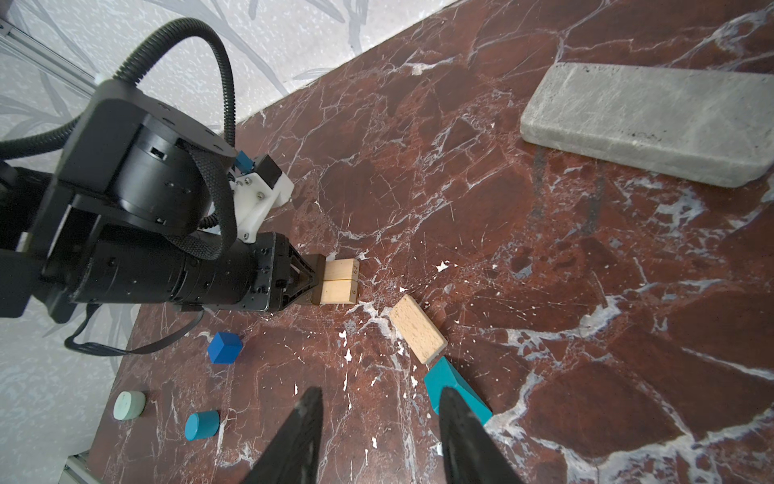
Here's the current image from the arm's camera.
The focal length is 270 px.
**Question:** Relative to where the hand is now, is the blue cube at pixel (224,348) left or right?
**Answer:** Left

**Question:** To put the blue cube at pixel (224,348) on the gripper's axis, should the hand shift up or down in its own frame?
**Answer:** Down

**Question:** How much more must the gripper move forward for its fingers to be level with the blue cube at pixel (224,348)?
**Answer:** 22.3 cm

